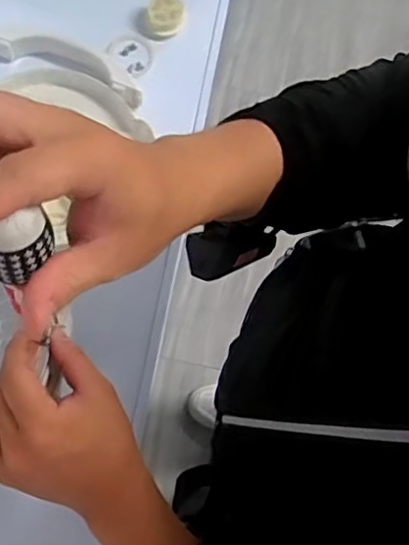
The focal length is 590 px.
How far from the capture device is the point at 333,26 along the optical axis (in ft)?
6.679

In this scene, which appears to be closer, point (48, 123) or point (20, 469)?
point (48, 123)

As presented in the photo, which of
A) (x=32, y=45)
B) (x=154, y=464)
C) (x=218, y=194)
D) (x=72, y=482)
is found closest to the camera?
(x=218, y=194)

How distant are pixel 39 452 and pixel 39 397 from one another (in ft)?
0.110

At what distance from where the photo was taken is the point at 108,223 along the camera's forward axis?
27.8 centimetres

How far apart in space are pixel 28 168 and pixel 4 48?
51.7 cm

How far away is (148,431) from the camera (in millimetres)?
1564

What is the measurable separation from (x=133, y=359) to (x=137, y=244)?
1329mm

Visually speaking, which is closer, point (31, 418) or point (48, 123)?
point (48, 123)

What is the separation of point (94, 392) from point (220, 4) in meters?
0.576

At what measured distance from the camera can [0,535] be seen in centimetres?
63.9

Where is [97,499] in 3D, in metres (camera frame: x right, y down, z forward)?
(-0.073, 0.156, 0.393)

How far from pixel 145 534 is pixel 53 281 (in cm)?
21.9

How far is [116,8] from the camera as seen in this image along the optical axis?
800 mm

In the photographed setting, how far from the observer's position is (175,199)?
30.2 centimetres

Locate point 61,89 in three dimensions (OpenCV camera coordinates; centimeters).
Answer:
(-16.6, -21.0, 69.4)

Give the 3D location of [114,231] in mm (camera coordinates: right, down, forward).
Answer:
(-43, -19, 280)

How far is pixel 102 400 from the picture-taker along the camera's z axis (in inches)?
15.59

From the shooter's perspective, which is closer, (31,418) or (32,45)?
(31,418)

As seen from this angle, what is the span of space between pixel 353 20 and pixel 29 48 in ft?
5.291

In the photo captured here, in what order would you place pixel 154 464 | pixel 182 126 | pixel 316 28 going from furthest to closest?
pixel 316 28, pixel 154 464, pixel 182 126

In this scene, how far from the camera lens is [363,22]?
2.062m

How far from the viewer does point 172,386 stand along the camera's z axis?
160.9 cm
